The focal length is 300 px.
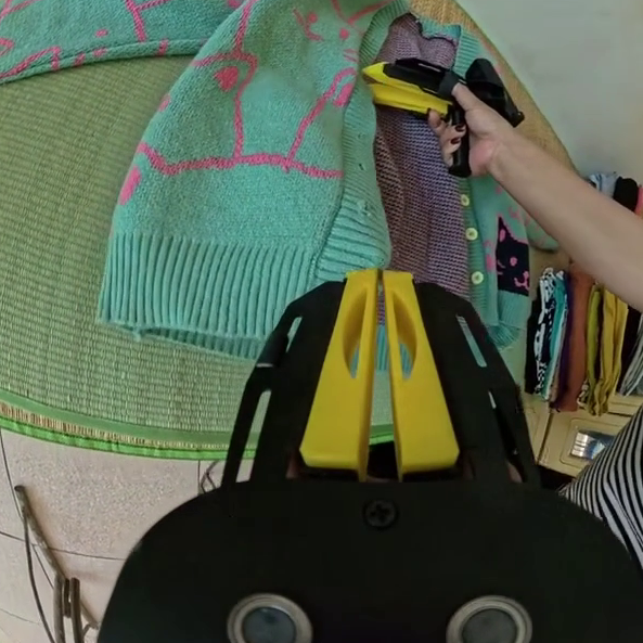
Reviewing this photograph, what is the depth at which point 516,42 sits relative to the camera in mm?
426

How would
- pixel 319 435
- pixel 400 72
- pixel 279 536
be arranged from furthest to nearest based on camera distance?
pixel 400 72, pixel 319 435, pixel 279 536

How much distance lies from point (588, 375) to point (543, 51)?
0.820 metres

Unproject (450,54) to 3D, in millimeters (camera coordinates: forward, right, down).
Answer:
(348, 195, -439)

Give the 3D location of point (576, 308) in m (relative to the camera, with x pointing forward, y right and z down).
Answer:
(0.555, 0.595, -0.015)

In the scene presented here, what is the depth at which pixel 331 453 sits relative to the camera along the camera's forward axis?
0.222ft

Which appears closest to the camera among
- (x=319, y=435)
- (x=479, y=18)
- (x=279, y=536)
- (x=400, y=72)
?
(x=279, y=536)

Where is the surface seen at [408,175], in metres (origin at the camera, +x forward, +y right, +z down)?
(0.360, 0.110, -0.192)

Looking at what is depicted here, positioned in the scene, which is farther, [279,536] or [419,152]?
[419,152]

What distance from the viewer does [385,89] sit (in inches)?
11.53

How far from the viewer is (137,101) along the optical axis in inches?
8.39

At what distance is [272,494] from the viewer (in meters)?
0.057

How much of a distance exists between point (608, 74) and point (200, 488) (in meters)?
1.602

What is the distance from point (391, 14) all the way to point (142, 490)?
1171mm

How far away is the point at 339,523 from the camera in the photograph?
2.00 inches

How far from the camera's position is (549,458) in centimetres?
115.8

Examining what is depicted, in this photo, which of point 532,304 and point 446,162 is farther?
point 532,304

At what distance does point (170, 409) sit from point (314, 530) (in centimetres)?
25.8

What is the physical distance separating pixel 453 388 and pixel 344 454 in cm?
3.3

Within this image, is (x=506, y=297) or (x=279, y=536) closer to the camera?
(x=279, y=536)

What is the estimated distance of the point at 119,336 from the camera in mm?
240

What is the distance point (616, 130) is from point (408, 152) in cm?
91.5

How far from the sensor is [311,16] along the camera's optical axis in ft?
0.732
